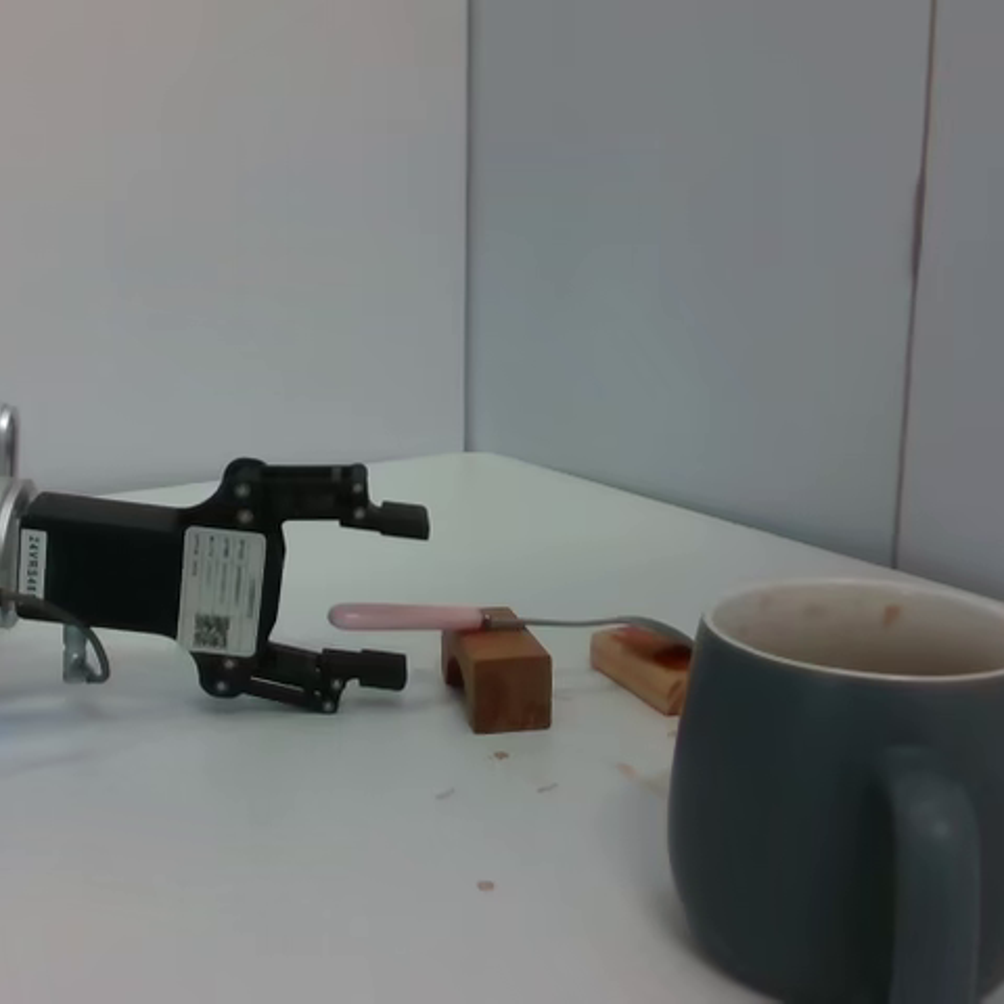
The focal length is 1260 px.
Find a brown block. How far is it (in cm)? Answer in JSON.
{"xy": [503, 668], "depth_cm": 45.9}
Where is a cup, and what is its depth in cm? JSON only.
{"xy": [846, 804], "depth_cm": 28.4}
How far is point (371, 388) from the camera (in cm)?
94.5
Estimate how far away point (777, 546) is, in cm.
71.2
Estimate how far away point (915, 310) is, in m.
0.638
